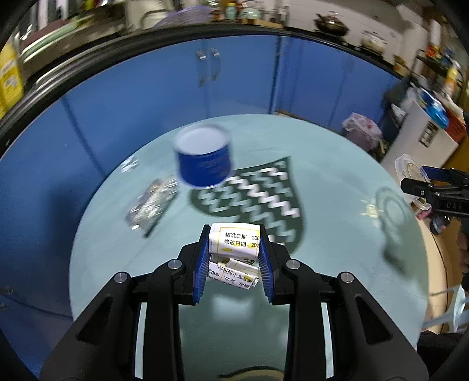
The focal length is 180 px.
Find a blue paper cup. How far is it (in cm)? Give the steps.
Location: (204, 157)
Edge pixels: (177, 160), (230, 153)
Span in the image = √((230 - 177)² + (160 - 153)²) = 53 px
Real span ≈ 6.5 cm
Distance = focal length × real span / span in the image = 180 × 6.5 / 53 = 22.1 cm
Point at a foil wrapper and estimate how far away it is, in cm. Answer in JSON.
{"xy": [152, 202], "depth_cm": 18.4}
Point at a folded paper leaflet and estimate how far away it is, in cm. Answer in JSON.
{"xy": [234, 242], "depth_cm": 9.8}
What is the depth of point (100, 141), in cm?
25.1
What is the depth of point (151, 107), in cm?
33.0
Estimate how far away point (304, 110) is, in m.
1.388
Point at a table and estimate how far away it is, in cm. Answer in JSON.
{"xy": [337, 176], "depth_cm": 25.2}
